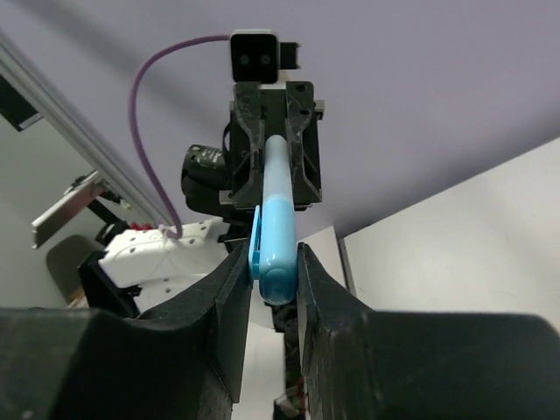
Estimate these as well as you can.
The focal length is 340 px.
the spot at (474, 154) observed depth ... 0.674 metres.
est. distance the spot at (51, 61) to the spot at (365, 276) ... 0.669 metres.
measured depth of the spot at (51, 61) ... 0.594 metres.
